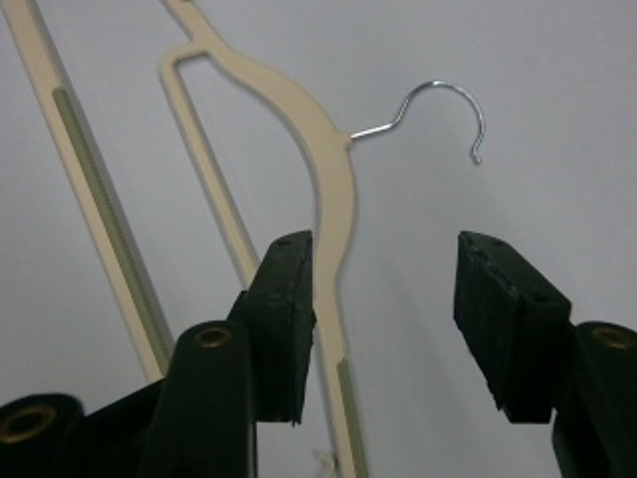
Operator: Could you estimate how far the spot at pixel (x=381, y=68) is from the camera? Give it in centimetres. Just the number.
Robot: 24.2
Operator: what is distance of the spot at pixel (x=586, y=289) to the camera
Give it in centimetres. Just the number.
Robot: 22.6
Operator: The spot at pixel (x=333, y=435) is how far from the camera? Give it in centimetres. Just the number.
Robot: 20.7
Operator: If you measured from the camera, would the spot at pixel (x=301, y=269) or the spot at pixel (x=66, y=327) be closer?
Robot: spot at pixel (x=301, y=269)
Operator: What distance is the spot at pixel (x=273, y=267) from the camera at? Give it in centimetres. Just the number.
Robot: 8.8
